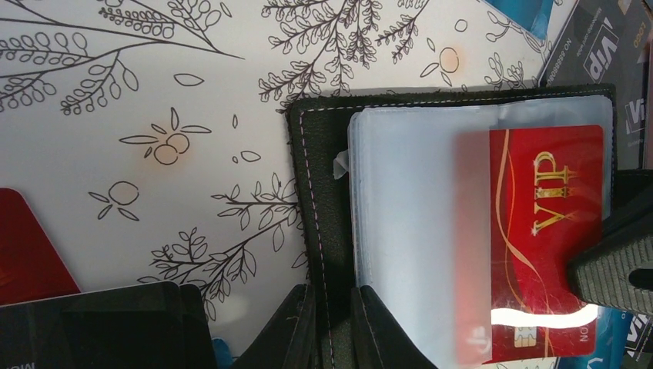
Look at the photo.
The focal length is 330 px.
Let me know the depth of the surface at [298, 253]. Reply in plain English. Measured from the camera, the surface at [298, 253] is 96 millimeters away.
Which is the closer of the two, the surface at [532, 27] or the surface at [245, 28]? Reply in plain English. Of the surface at [532, 27] and the surface at [245, 28], the lower depth value goes to the surface at [245, 28].
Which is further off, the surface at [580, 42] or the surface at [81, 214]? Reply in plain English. Out of the surface at [580, 42] and the surface at [81, 214], the one further from the camera is the surface at [580, 42].
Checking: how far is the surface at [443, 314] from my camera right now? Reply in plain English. Looking through the camera, the surface at [443, 314] is about 111 millimeters away.
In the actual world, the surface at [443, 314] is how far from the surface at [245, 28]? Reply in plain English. The actual distance between the surface at [443, 314] and the surface at [245, 28] is close to 107 millimeters.
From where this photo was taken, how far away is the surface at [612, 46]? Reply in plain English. Measured from the camera, the surface at [612, 46] is 160 millimeters away.
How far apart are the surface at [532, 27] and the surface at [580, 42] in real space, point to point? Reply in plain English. Taking depth into account, the surface at [532, 27] and the surface at [580, 42] are 34 millimeters apart.
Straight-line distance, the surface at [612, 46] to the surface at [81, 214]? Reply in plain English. Taking depth into account, the surface at [612, 46] and the surface at [81, 214] are 223 millimeters apart.
